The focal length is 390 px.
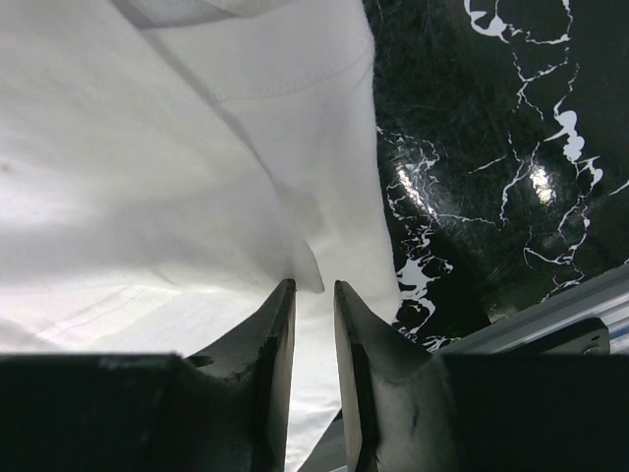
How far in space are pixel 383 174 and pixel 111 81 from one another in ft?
0.317

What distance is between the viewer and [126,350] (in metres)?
0.194

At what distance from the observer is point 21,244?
0.136 meters

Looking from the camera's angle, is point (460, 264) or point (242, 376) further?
point (460, 264)

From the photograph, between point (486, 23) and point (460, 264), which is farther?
point (460, 264)

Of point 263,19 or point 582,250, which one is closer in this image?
point 263,19

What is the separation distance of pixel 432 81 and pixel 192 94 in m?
0.077

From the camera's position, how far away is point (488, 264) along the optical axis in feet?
0.678

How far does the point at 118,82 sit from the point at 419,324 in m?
0.201

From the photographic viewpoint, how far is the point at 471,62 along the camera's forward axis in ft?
0.409

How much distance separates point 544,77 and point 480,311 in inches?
5.94

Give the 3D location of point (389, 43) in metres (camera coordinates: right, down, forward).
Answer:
(0.022, -0.060, 0.116)

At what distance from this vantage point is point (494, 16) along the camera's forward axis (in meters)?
0.115

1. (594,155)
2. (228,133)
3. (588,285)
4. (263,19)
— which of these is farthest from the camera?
(588,285)

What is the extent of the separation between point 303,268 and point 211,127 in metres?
0.072

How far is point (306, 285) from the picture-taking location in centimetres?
17.7

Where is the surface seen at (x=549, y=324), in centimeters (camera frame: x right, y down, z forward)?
(16.7, 6.1, 27.6)

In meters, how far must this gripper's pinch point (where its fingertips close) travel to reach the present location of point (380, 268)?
0.050

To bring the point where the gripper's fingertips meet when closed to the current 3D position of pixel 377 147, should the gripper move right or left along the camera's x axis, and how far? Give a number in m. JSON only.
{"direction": "right", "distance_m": 0.024}

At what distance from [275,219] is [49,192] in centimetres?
7.7

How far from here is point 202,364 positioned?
0.072 metres

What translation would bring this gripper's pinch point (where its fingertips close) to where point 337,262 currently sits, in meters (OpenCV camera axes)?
(0.011, -0.009, 0.027)

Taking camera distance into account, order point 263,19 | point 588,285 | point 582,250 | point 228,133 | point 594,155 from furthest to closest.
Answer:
1. point 588,285
2. point 582,250
3. point 594,155
4. point 228,133
5. point 263,19

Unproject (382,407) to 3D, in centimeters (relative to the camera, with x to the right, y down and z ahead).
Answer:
(0.9, 2.4, 5.6)

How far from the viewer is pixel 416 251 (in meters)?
0.188

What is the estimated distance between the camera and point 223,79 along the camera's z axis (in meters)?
0.115

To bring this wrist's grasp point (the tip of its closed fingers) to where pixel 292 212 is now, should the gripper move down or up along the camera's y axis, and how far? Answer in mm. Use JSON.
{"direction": "up", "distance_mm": 30}
